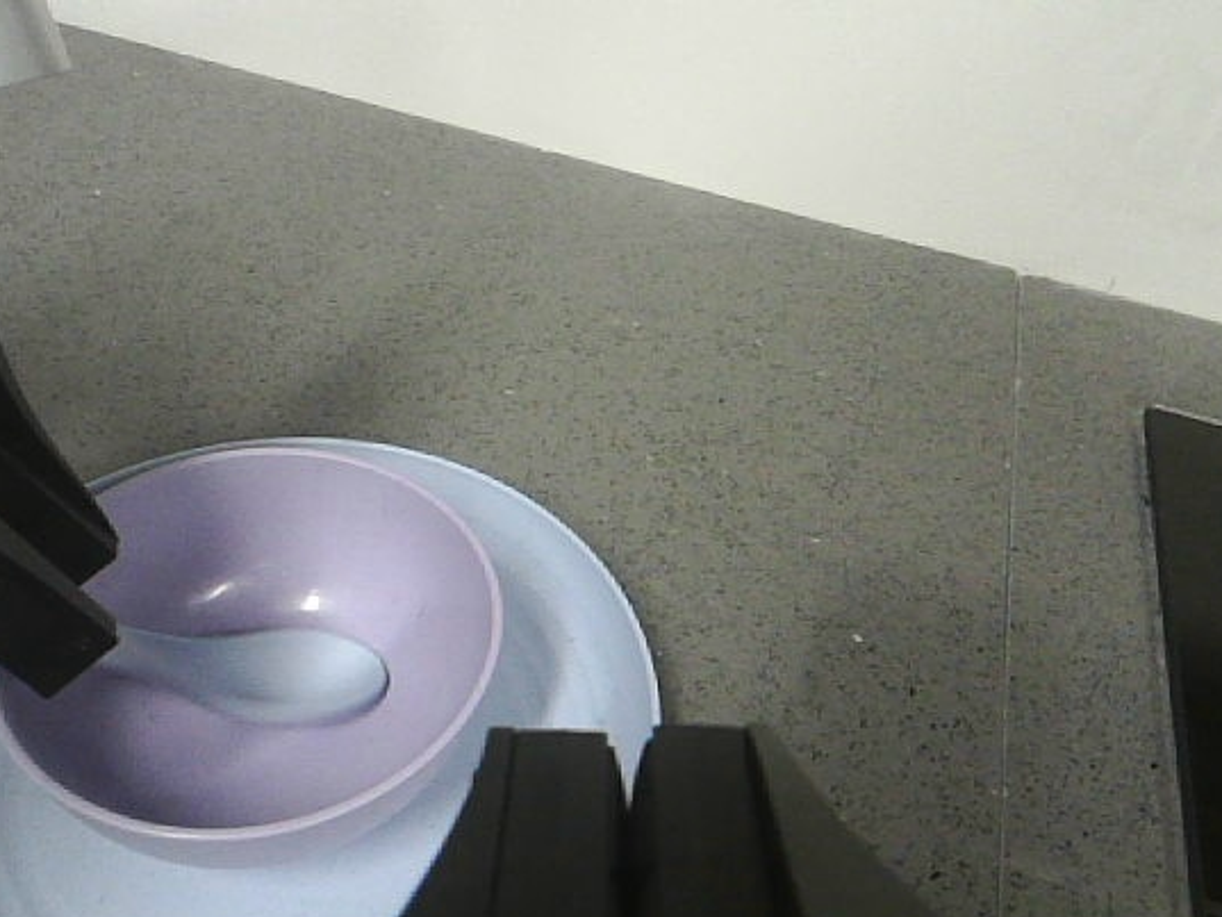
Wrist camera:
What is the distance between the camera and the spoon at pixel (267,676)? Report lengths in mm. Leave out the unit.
343
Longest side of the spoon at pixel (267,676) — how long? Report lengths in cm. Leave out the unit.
7.7
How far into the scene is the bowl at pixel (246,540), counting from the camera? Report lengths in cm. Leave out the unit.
35.7
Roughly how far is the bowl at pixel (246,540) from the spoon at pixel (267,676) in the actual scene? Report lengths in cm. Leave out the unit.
4.5
